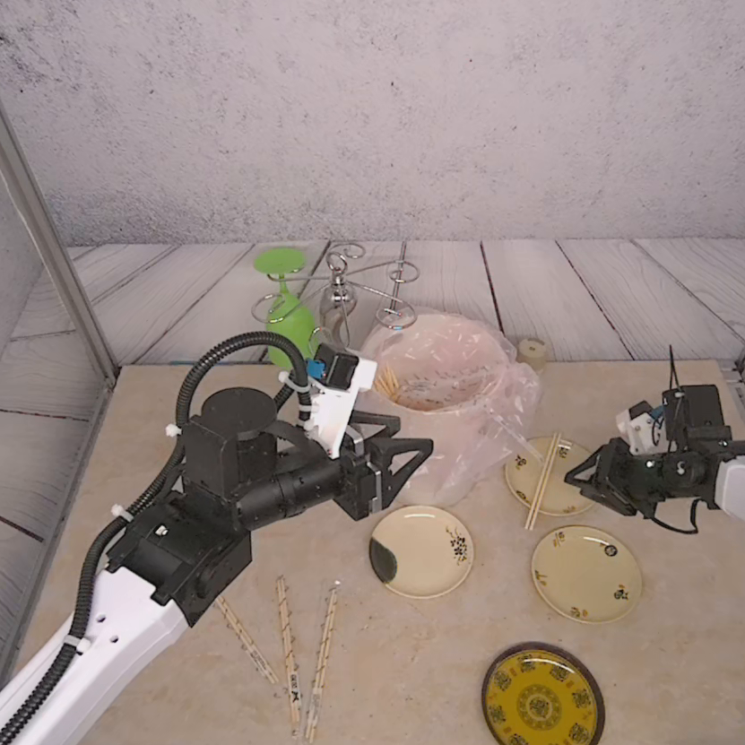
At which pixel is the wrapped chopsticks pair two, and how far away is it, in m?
(296, 728), 0.831 m
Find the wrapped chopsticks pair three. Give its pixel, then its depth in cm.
(307, 737), 82.5 cm
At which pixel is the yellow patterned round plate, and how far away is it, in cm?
(544, 706), 84.8 cm
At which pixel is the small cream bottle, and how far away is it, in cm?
(534, 350), 111.1 cm
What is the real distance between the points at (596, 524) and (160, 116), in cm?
84.6
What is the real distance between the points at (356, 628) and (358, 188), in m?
0.637
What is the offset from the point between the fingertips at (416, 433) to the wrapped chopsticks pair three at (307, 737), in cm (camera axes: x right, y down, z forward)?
-12.6, 37.4, 16.6
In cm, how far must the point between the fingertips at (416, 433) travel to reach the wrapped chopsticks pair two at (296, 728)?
42.9
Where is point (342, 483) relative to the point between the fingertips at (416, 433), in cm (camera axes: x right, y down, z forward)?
-6.8, 4.2, -6.5
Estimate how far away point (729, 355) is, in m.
1.260
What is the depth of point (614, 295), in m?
1.165
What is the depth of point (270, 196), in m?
1.026
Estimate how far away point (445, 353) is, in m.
0.960
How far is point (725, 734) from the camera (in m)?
0.831
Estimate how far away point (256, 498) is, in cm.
55.2
